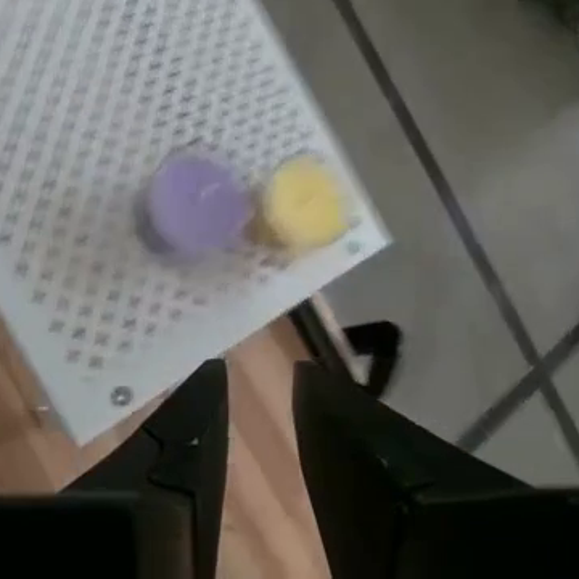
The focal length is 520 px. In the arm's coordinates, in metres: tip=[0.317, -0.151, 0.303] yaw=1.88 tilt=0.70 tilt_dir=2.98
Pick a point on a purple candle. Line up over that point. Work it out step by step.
Purple candle: pixel (197, 203)
Going straight down, the gripper lands at: (122, 411)
Gap right in the image ≈ 0.024 m
Gap up in the image ≈ 0.097 m
Image right, in the arm's axes = (cos(yaw), sin(yaw)) = (cos(1.88), sin(1.88)) = (-0.304, 0.953)
Image up, in the arm's axes = (-sin(yaw), cos(yaw)) = (-0.953, -0.304)
Move = gap right × image right + gap up × image up = 0.024 × (-0.304, 0.953) + 0.097 × (-0.953, -0.304) = (-0.100, -0.007) m
New position = tip + move = (0.317, -0.151) + (-0.100, -0.007) = (0.217, -0.158) m
Length of the move = √((-0.100)² + (-0.007)²) = 0.100 m
Lined up before moving (within 0.02 m)? 0.100 ≥ 0.02, so no
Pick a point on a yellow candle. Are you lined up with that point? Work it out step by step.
Yellow candle: pixel (303, 203)
Going straight down, the gripper lands at: (122, 411)
Gap right in the image ≈ 0.082 m
Gap up in the image ≈ 0.107 m
Image right, in the arm's axes = (cos(yaw), sin(yaw)) = (cos(1.88), sin(1.88)) = (-0.304, 0.953)
Image up, in the arm's axes = (-sin(yaw), cos(yaw)) = (-0.953, -0.304)
Move = gap right × image right + gap up × image up = 0.082 × (-0.304, 0.953) + 0.107 × (-0.953, -0.304) = (-0.127, 0.046) m
New position = tip + move = (0.317, -0.151) + (-0.127, 0.046) = (0.190, -0.105) m
Length of the move = √((-0.127)² + 0.046²) = 0.135 m
Lined up (within 0.02 m)? 0.135 ≥ 0.02, so no
